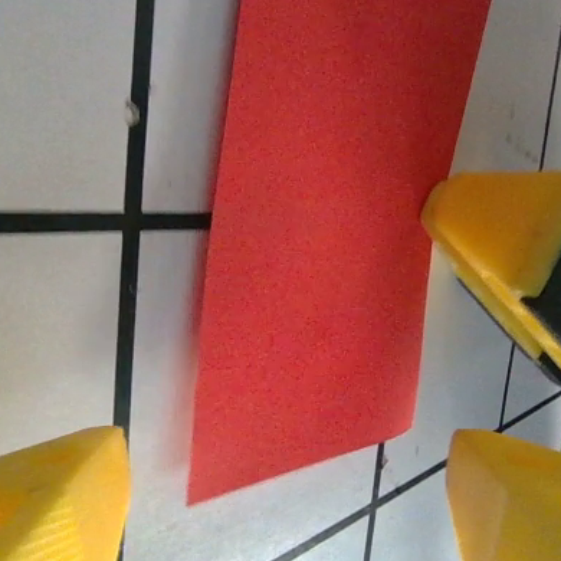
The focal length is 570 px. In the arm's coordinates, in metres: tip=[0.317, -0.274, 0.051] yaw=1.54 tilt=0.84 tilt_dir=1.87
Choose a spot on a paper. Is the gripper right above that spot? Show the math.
Paper: pixel (338, 187)
Where the gripper would land: (146, 379)
Gap right in the image ≈ 0.060 m
Gap up in the image ≈ 0.036 m
Image right, in the arm's axes = (cos(yaw), sin(yaw)) = (cos(1.54), sin(1.54)) = (0.031, 1.000)
Image up, in the arm's axes = (-sin(yaw), cos(yaw)) = (-1.000, 0.031)
Move = gap right × image right + gap up × image up = 0.060 × (0.031, 1.000) + 0.036 × (-1.000, 0.031) = (-0.034, 0.061) m
Target = tip + move = (0.317, -0.274) + (-0.034, 0.061) = (0.283, -0.213) m
Distance to move = √((-0.034)² + 0.061²) = 0.070 m
Lined up (within 0.02 m)? 0.070 ≥ 0.02, so no
